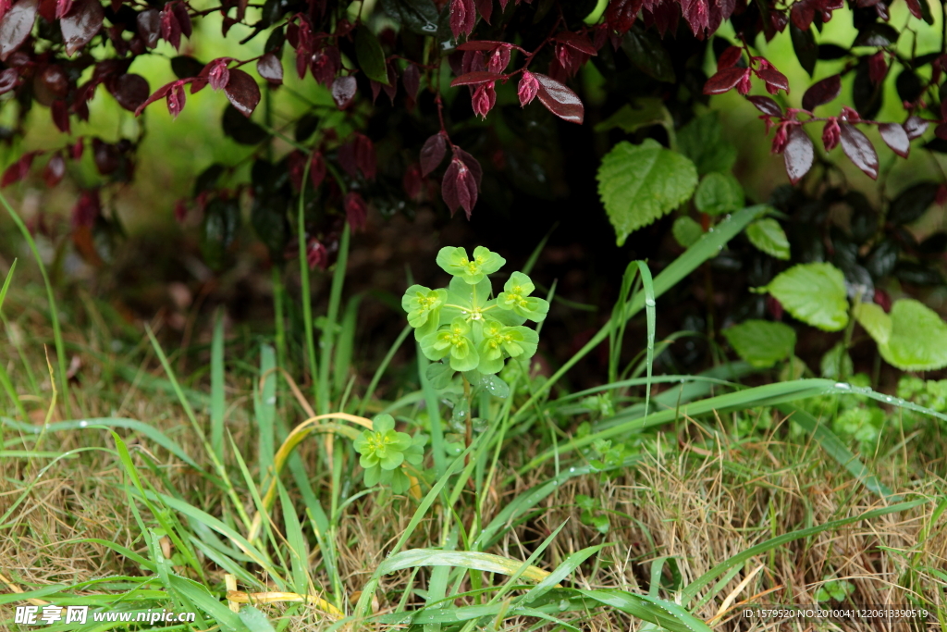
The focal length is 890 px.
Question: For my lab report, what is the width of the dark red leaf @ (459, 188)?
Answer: 19 millimeters

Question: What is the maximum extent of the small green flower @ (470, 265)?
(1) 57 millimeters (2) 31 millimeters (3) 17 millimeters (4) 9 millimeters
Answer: 2

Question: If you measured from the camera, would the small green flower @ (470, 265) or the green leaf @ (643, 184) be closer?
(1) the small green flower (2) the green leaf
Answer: 1

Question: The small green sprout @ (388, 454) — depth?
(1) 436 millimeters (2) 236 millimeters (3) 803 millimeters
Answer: 1

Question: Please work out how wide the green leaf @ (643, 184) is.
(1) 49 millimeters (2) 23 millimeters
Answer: 1

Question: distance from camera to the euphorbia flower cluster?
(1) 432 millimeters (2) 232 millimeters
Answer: 1

